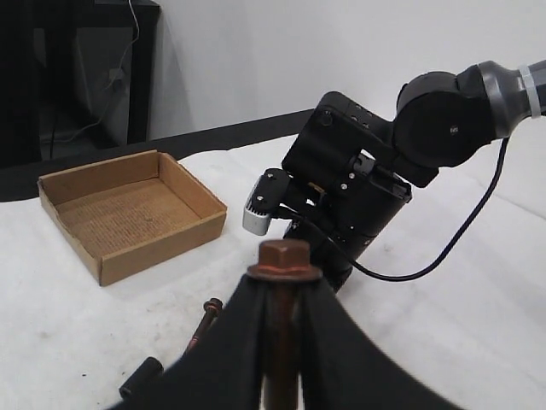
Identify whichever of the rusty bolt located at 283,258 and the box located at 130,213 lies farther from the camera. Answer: box
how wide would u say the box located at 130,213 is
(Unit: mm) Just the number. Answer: 167
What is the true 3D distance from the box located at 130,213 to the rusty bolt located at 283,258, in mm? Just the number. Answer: 450
